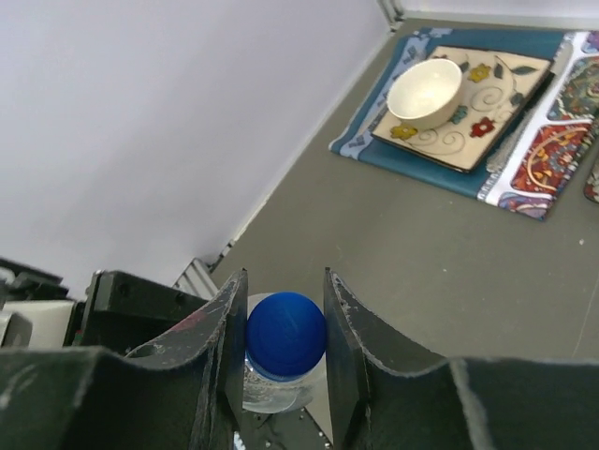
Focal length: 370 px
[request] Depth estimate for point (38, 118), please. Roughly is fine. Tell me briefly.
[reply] From the viewpoint of this photo, point (38, 118) is 56 cm away.
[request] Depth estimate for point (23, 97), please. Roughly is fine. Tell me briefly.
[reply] From the viewpoint of this photo, point (23, 97) is 54 cm away.
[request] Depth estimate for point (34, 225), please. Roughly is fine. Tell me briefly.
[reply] From the viewpoint of this photo, point (34, 225) is 63 cm away.
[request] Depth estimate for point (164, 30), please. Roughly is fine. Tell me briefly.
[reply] From the viewpoint of this photo, point (164, 30) is 60 cm away.
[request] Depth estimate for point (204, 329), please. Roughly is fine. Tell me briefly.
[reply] From the viewpoint of this photo, point (204, 329) is 9 cm away.
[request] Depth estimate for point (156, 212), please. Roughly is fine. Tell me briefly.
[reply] From the viewpoint of this photo, point (156, 212) is 74 cm away.
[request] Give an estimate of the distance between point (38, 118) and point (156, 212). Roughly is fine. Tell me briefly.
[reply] A string stretched from point (38, 118) to point (156, 212) would measure 25 cm.
